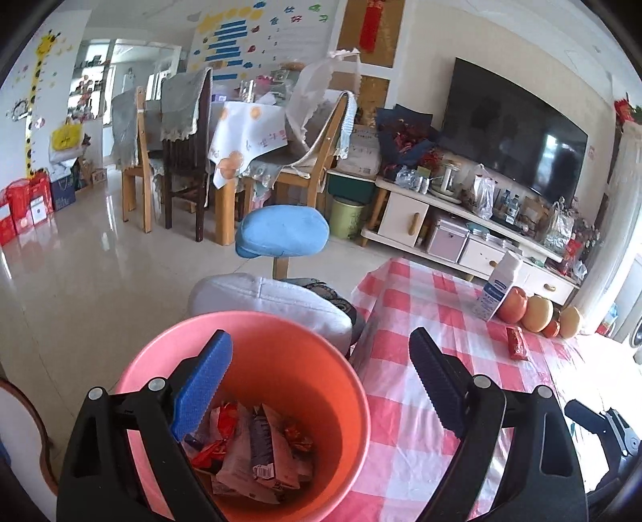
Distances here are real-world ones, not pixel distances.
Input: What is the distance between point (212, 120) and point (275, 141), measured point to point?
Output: 35 cm.
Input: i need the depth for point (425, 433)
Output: 20 cm.
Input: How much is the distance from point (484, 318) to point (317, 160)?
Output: 108 cm.
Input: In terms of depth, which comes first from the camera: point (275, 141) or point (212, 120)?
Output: Point (212, 120).
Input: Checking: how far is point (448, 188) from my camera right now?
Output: 130 cm.
